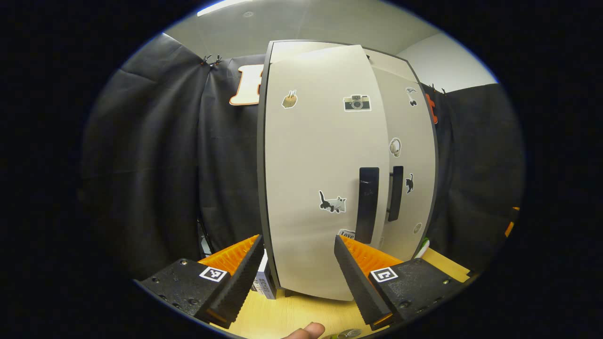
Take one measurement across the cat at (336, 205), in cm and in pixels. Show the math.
True size ~ 5.1 cm
Edge pixels: (320, 200), (346, 208)
Apparent size = sqrt((346 - 320)**2 + (208 - 200)**2) = 27 px
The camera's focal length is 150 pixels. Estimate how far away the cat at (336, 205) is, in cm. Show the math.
Depth = focal length * true size / apparent size = 150 * 5.1 / 27 = 28.3 cm
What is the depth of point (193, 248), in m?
0.468
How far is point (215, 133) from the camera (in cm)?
61.2
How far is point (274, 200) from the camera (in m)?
0.300
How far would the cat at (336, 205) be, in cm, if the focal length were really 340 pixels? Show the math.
Depth = focal length * true size / apparent size = 340 * 5.1 / 27 = 64.2 cm
